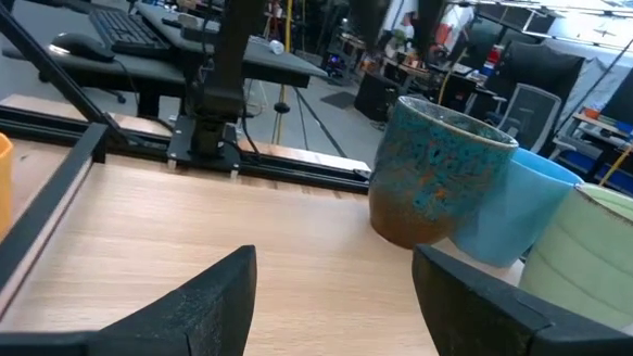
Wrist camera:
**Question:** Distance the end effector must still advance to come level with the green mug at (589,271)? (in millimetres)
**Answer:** 97 mm

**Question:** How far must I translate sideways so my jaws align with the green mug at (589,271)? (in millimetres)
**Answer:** Right by 171 mm

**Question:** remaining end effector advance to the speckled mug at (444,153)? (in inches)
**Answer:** 5.9 in

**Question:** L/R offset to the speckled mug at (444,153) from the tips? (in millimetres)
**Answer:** Right by 88 mm

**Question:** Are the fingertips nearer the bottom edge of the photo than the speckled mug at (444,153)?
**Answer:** Yes

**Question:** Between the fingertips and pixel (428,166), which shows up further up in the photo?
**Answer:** Pixel (428,166)

